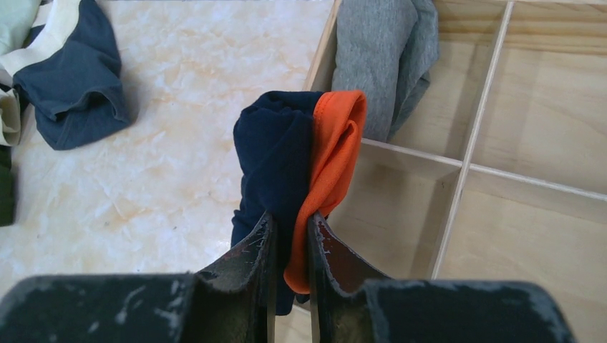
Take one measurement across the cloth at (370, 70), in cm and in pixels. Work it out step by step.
Physical size ~ 6.3 cm
Opposite edges: (335, 70), (428, 70)
Size in the image = 428 - 335 = 93 px
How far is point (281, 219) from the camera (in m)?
0.129
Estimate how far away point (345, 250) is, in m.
0.094
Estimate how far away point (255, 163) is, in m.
0.130
